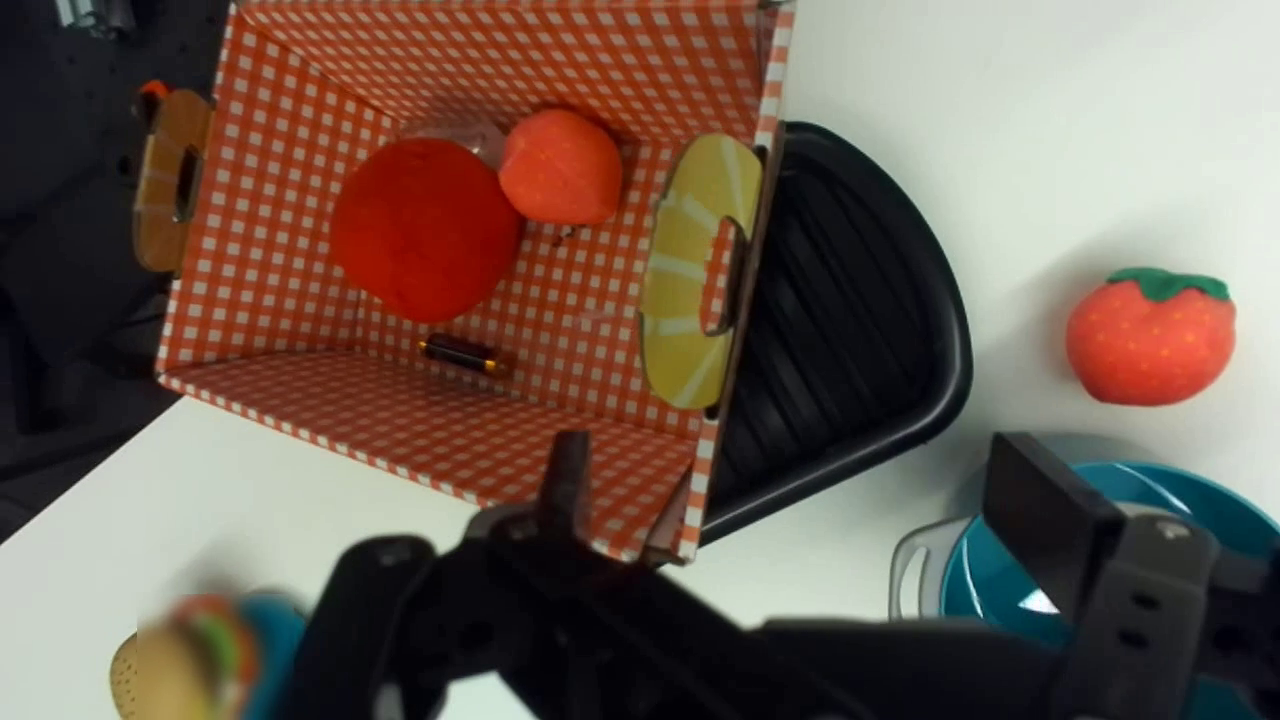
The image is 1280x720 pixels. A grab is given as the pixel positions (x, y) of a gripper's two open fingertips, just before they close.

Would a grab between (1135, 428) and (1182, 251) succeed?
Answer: Yes

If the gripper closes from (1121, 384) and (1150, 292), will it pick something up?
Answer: No

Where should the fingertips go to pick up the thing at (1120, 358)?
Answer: [[1112, 428], [1160, 245]]

